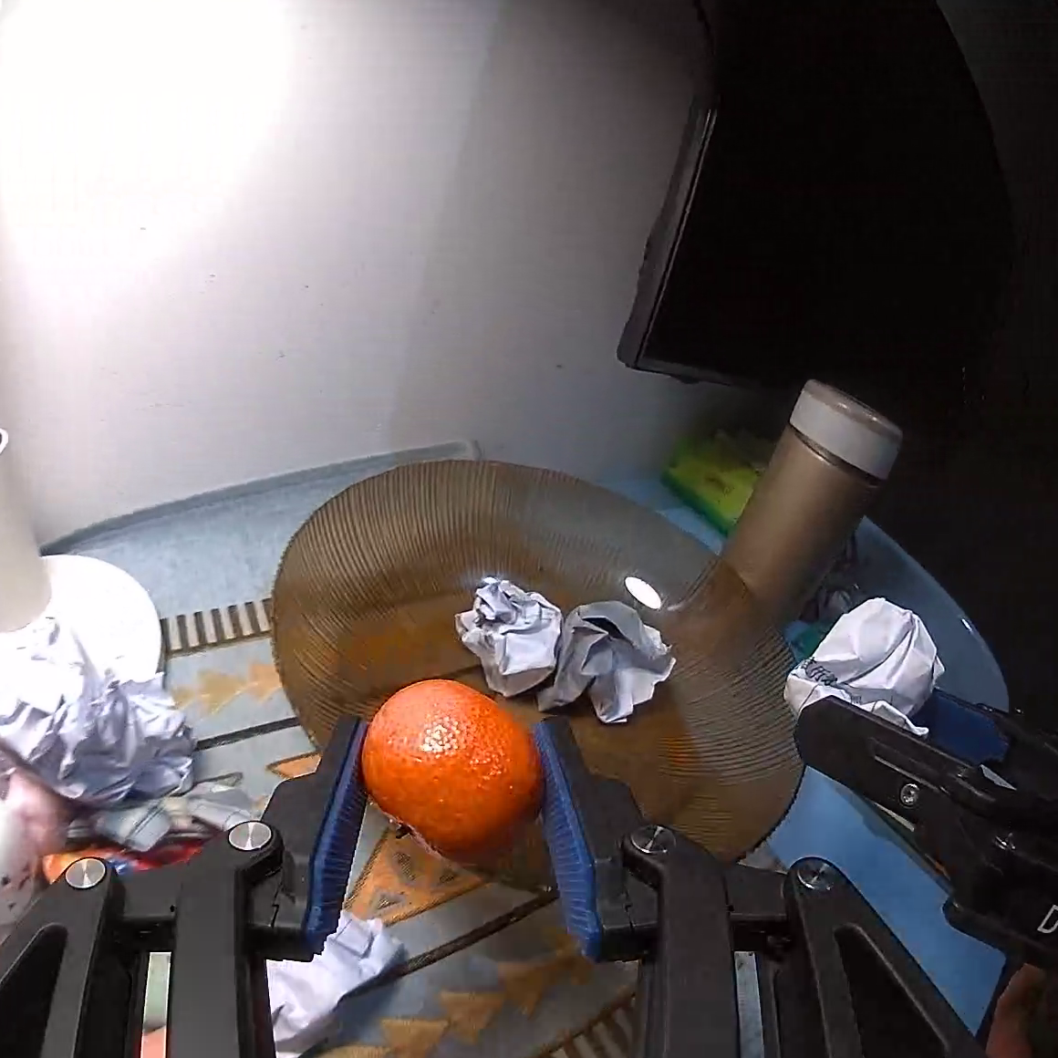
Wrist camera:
The true width of the orange near <451, 766> is 0.036m.
